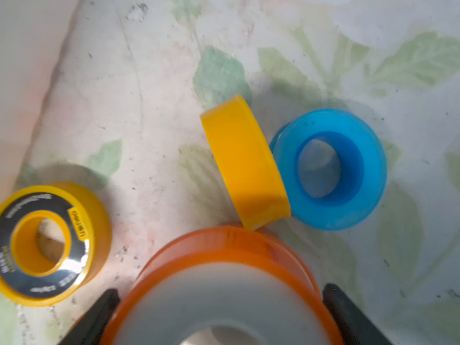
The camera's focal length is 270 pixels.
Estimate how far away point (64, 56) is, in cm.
15.7
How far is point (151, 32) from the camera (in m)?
0.158
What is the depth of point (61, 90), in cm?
15.5
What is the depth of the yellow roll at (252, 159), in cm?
11.3
